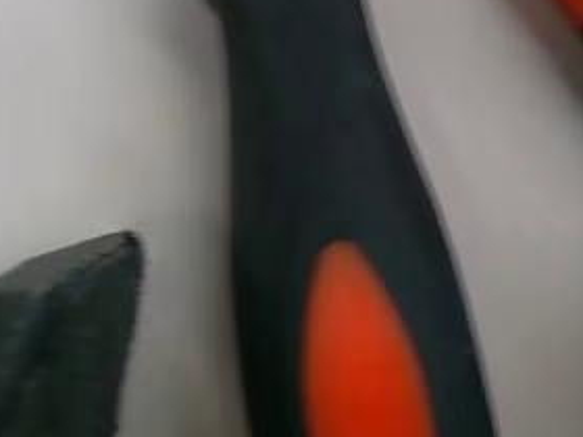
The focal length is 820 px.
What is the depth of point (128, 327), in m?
0.089
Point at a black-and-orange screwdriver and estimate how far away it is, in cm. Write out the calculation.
Location: (355, 408)
Endpoints: (232, 240), (433, 208)
Span in pixels = √((433 - 232)² + (240 - 208)²) = 204 px
Actual span ≈ 2.2 cm
Distance from the camera = focal length · actual span / span in pixels = 820 · 2.2 / 204 = 8.8 cm
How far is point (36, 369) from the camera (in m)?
0.067
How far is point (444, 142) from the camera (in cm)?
10.6
